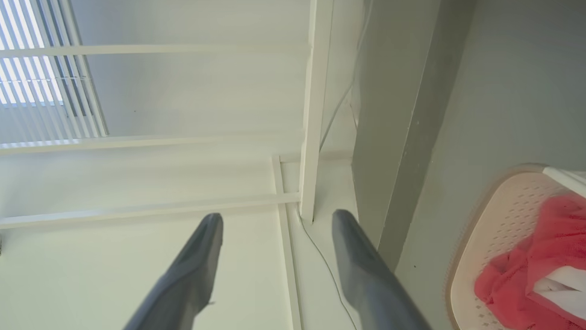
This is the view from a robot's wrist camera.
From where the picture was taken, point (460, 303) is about 47 cm away.
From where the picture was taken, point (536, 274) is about 38 cm away.
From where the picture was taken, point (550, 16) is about 47 cm away.
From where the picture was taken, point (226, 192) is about 93 cm away.
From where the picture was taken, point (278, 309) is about 84 cm away.
